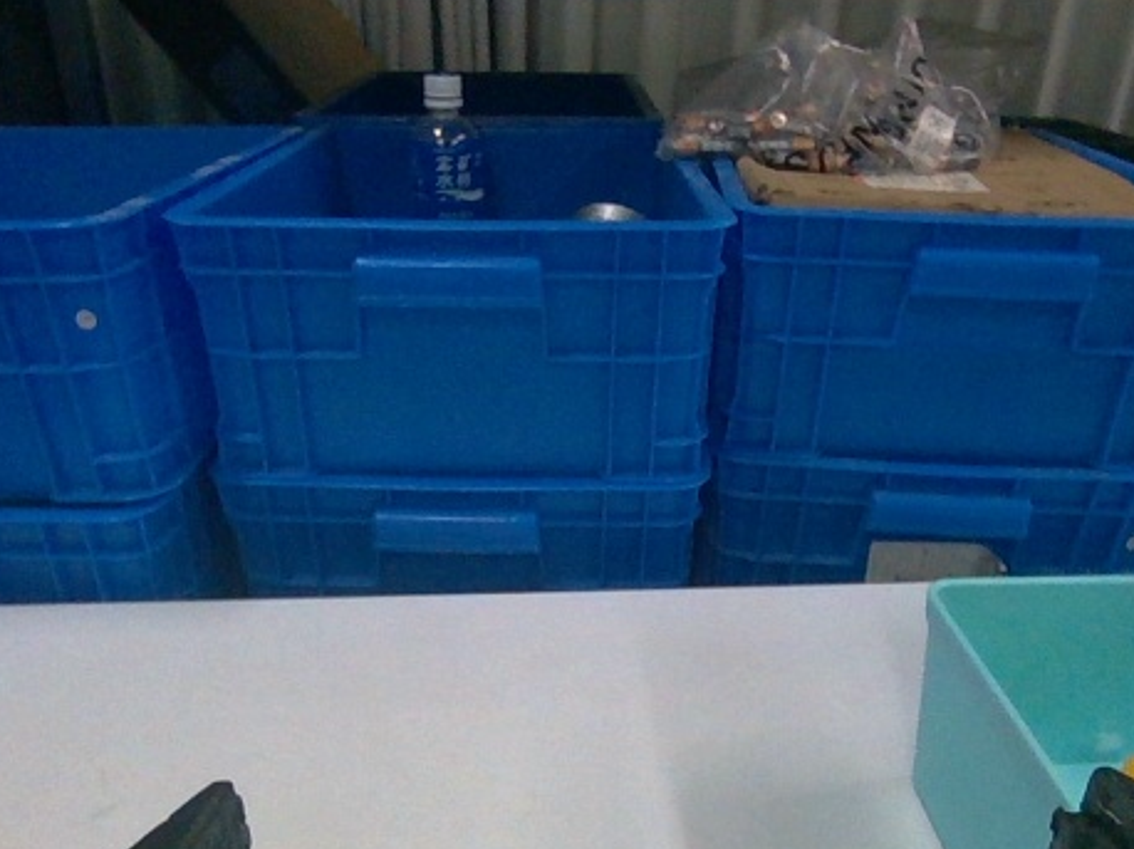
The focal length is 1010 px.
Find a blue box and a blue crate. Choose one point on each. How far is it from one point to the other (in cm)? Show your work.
Blue box: at (1053, 679), depth ≈ 44.2 cm
Blue crate: at (531, 340), depth ≈ 56.9 cm
Offset across the image ≈ 29.7 cm
Depth offset = 56.9 - 44.2 = 12.7 cm
Straight-line distance = sqrt(offset across the image^2 + depth offset^2) = sqrt(29.7^2 + 12.7^2) = 32.3 cm
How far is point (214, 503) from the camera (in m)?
0.64
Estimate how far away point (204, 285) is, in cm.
55.0
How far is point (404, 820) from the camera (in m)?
0.44
